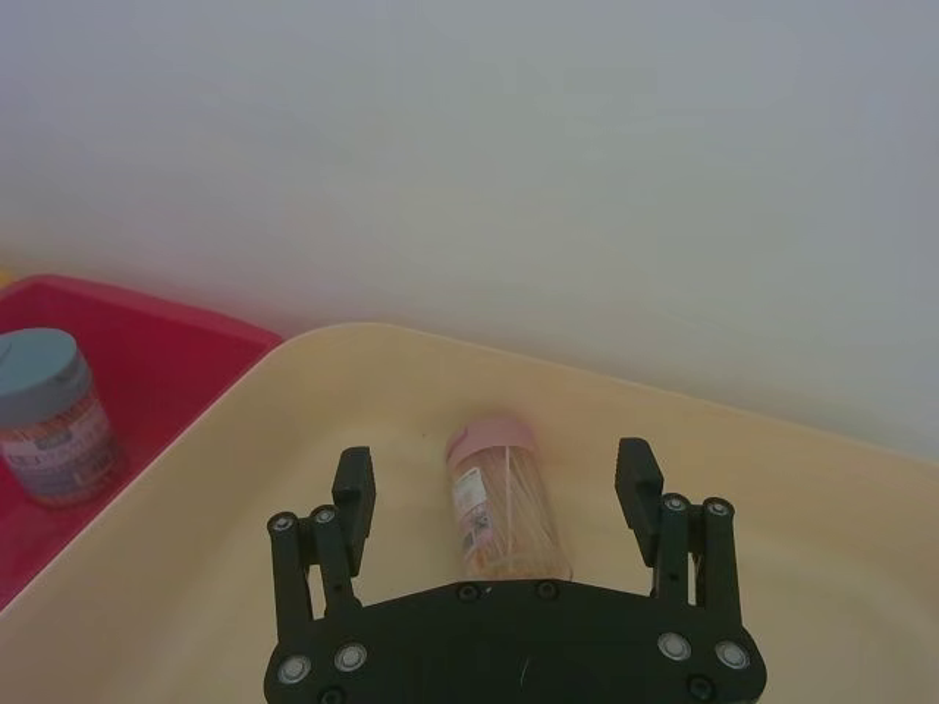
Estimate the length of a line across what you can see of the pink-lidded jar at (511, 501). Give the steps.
Real span: about 4.4 cm
Edges: (456, 512), (546, 495)
Apparent span = sqrt((546 - 456)^2 + (512 - 495)^2) = 92 px
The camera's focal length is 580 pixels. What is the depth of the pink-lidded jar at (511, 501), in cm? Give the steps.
Distance from the camera = focal length * real span / apparent span = 580 * 4.4 / 92 = 27.7 cm
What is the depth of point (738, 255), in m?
0.254
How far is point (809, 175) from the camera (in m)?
0.228
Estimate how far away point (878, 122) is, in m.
0.211
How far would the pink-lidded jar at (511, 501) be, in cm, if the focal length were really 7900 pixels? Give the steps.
Distance from the camera = focal length * real span / apparent span = 7900 * 4.4 / 92 = 377.8 cm
